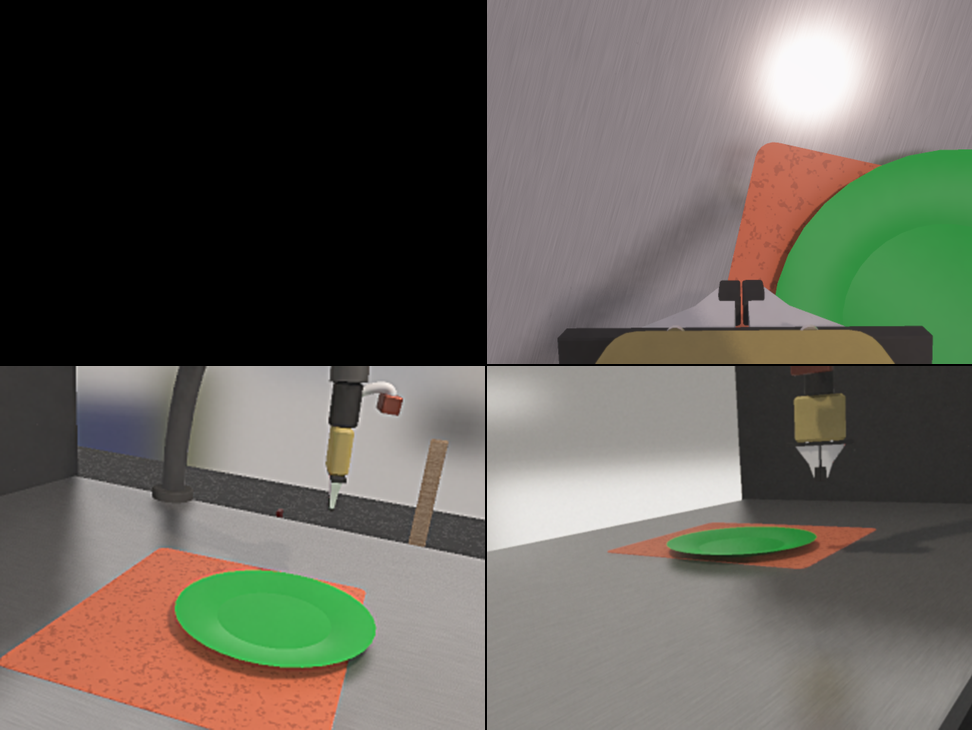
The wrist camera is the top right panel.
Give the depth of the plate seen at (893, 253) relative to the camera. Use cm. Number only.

25.0

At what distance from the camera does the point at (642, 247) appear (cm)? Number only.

26.0

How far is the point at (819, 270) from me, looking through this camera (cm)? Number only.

24.5

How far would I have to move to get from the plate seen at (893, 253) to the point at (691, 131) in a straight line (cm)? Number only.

17.2

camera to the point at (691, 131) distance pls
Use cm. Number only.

25.4

